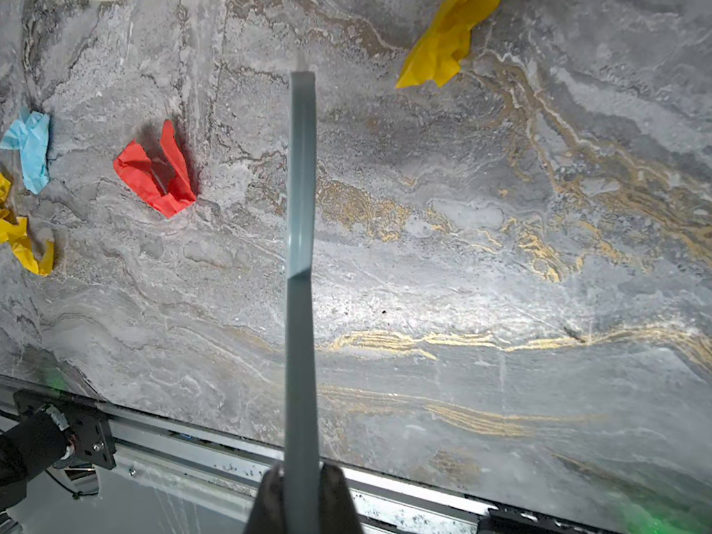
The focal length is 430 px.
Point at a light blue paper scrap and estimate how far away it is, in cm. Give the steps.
Location: (24, 137)
Opposite edges: (23, 183), (24, 112)
Apparent size = √((24 − 23)² + (183 − 112)²) = 71 px
Real size ≈ 6.5 cm
Distance from the camera = focal length × real size / apparent size = 430 × 6.5 / 71 = 39.4 cm
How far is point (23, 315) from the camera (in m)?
0.550
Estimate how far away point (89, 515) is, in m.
0.599
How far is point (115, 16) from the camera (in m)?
0.338
